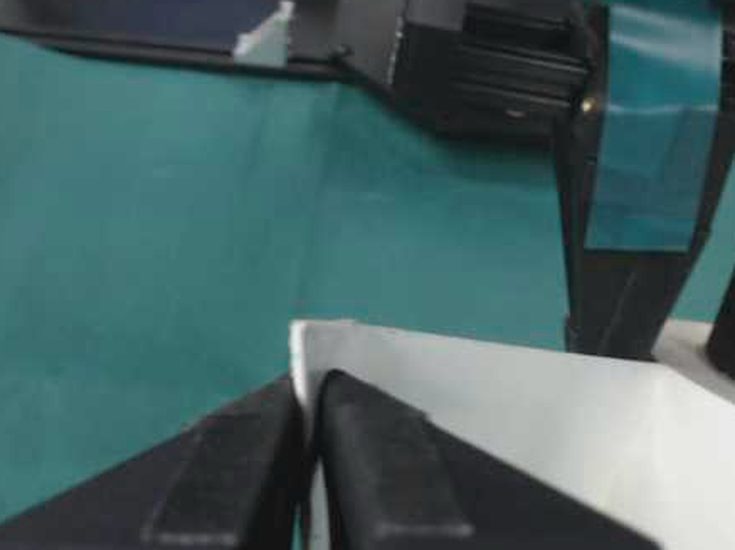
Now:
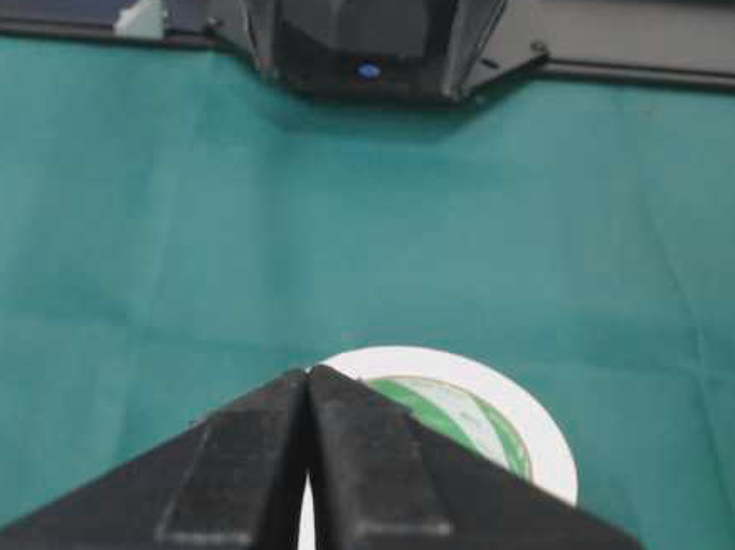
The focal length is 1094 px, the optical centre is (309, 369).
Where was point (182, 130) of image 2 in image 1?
[309, 171]
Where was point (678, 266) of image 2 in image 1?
out of view
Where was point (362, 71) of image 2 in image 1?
[509, 112]
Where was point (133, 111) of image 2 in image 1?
[255, 148]
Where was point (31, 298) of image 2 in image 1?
[148, 363]
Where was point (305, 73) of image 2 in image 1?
[446, 111]
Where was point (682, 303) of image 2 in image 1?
out of view
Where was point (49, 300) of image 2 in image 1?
[169, 366]
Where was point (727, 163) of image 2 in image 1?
out of view
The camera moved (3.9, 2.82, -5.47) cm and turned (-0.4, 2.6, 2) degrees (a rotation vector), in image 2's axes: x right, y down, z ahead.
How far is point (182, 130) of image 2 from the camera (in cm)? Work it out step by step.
Match in image 1: (309, 171)
Lens distortion: small
Corrected for the turn = (309, 171) rotated by (0.4, -2.6, -2) degrees = (252, 164)
Shift in x = 252 - 182 = 70 px
Pixels from centre = 252 - 309 = -57 px
Depth = (focal length · move right - pixels from centre · move ahead) / shift = (1094 · 3.9 - (-57) · (-5.47)) / 70 = (4266.6 - 311.79) / 70 = 3954.81 / 70 = 56.5 cm
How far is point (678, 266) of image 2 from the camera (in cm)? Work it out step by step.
Match in image 1: out of view, so can't triangulate
Depth by eye ≈ 49.6 cm
